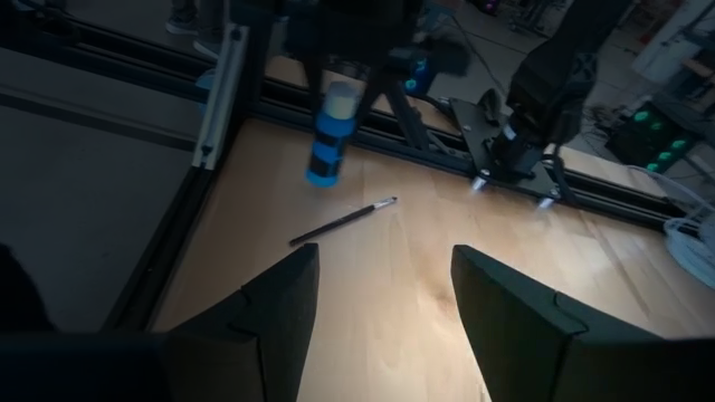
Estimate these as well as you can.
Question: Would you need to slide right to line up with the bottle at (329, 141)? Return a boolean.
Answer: false

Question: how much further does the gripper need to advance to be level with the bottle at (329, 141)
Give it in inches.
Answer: 8.7 inches more.

